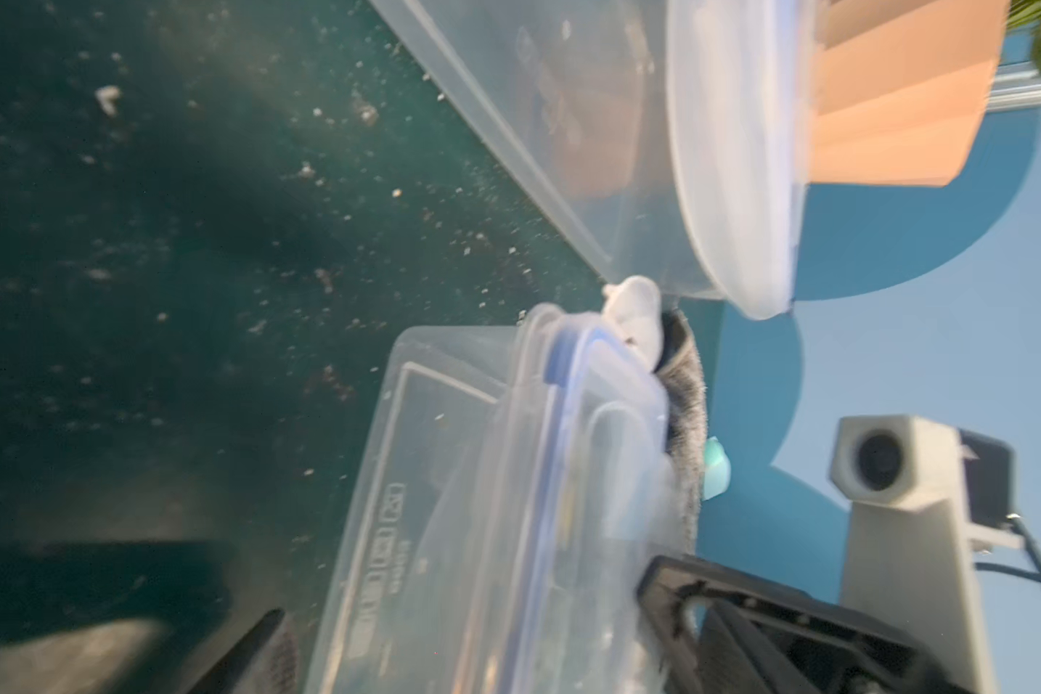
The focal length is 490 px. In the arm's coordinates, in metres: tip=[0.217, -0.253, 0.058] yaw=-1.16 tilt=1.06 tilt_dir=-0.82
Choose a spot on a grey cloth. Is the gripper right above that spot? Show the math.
Grey cloth: pixel (679, 369)
Going straight down, the gripper lands at: (338, 546)
Error right in the image ≈ 0.267 m
Error up in the image ≈ -0.011 m (measured parallel to the ground, though from here the point appears above the landing spot)
Image right, in the arm's axes = (cos(yaw), sin(yaw)) = (cos(-1.16), sin(-1.16)) = (0.399, -0.917)
Image up, in the arm's axes = (-sin(yaw), cos(yaw)) = (0.917, 0.399)
Move = error right · image right + error up · image up = 0.267 · (0.399, -0.917) + (-0.011) · (0.917, 0.399) = (0.096, -0.249) m
Goal = tip + move = (0.217, -0.253) + (0.096, -0.249) = (0.313, -0.502) m
Distance to move = √(0.096² + (-0.249)²) = 0.267 m
Lined up (within 0.02 m)? 0.267 ≥ 0.02, so no
